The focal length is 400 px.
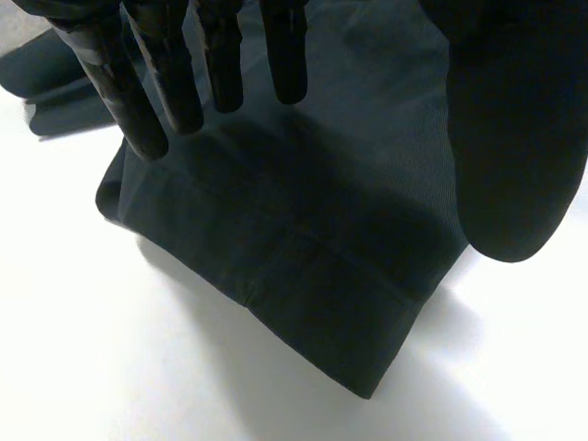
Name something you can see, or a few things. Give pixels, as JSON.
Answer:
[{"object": "hem", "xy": [321, 298]}]

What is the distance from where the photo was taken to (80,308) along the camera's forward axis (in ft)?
0.887

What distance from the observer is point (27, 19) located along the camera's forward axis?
65.8 cm

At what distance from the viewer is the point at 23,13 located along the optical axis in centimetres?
65.1

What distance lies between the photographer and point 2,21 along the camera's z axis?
0.640 m
